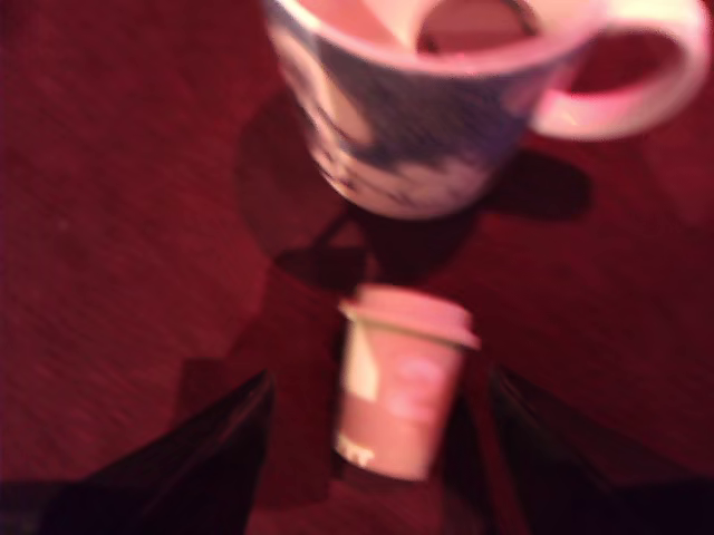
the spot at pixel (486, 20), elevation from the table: 4.5 cm.
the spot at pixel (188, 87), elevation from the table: 0.0 cm.
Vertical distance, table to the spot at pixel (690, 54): 5.9 cm.
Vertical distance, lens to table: 15.5 cm.
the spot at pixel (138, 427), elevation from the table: 0.0 cm.
